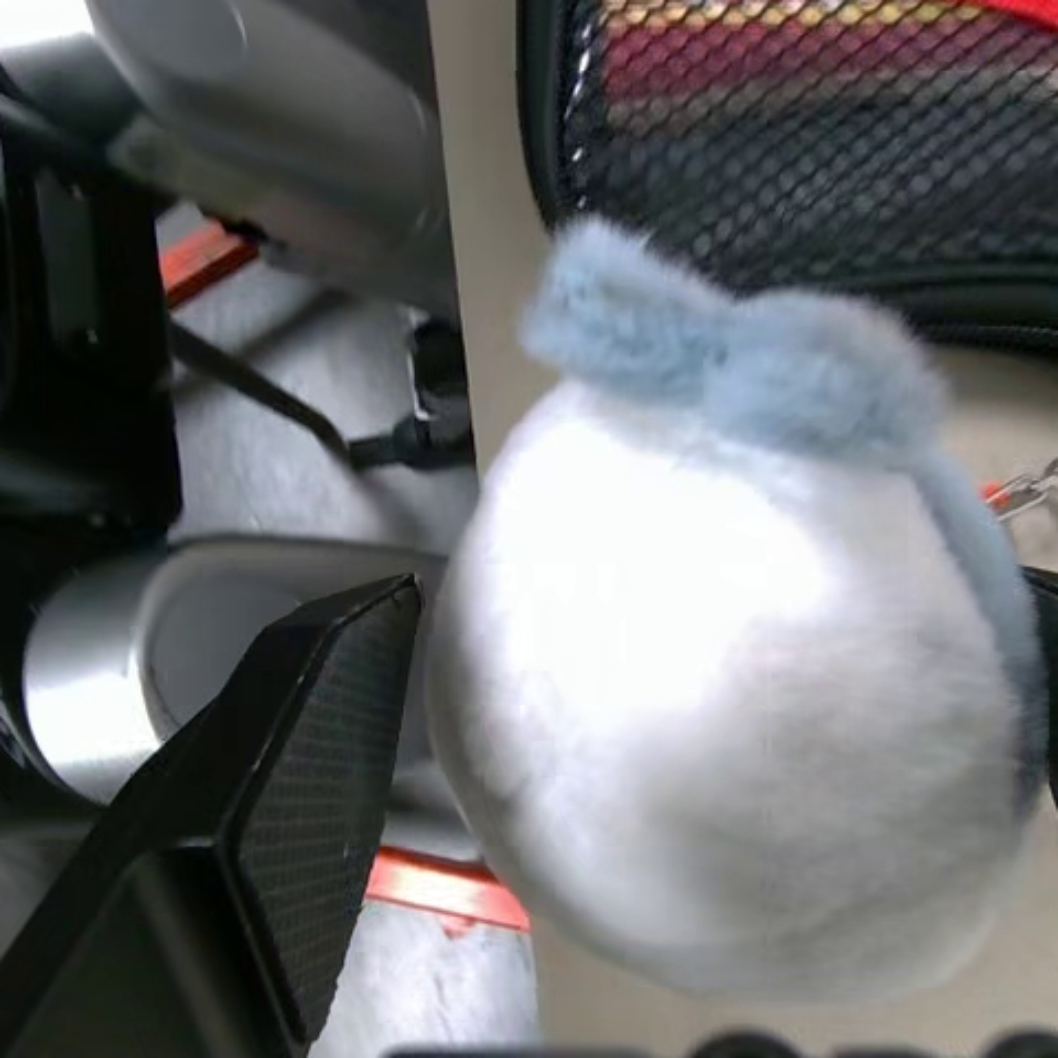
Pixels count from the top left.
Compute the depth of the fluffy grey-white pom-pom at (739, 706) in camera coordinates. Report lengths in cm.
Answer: 7.8 centimeters
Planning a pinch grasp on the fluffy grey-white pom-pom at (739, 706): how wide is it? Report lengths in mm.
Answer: 63 millimeters
